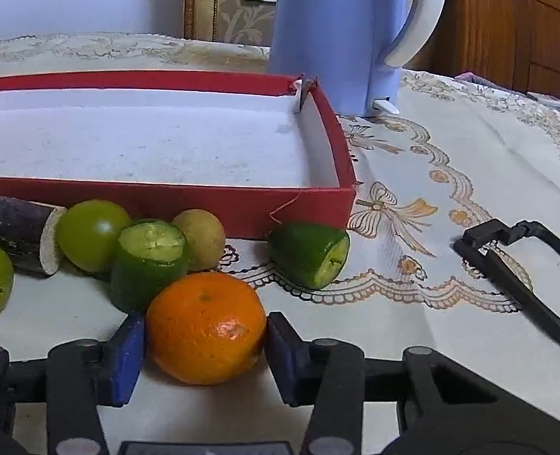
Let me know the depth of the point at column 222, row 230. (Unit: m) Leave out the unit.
0.204
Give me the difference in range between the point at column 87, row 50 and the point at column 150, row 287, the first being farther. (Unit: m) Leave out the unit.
0.374
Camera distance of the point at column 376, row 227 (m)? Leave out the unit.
0.260
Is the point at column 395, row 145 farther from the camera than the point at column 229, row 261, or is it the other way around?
point at column 395, row 145
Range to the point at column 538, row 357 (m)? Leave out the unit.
0.186
